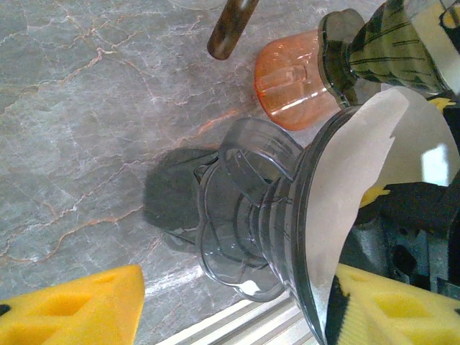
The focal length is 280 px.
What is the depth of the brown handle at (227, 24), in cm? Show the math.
Actual size ≈ 2.1 cm
Edge pixels: (218, 20), (242, 32)
Size in pixels = sqrt((242 - 218)^2 + (32 - 20)^2) = 27 px
Distance = focal length * actual size / size in pixels = 280 * 2.1 / 27 = 21.8 cm
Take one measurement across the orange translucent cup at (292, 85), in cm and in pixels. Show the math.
Actual size ≈ 9.6 cm
Edge pixels: (280, 39), (304, 128)
Size in pixels = sqrt((304 - 280)^2 + (128 - 39)^2) = 92 px
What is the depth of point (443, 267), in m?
0.09
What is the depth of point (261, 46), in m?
0.32
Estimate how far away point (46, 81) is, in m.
0.20
